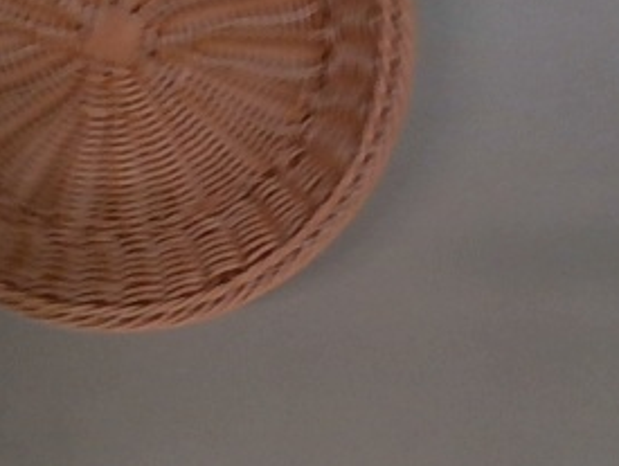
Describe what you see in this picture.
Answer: Part of an empty, round, orange-brown woven basket sits at the upper left on a plain grey surface.
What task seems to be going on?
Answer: Unclear, perhaps approaching an empty basket
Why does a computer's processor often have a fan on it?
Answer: The fan moves heat away so the processor doesn't overheat.
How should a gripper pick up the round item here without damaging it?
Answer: Grip it gently by its braided rim so the weave isn't crushed.
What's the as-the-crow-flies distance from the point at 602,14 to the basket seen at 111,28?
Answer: Looks like 26.5 cm.
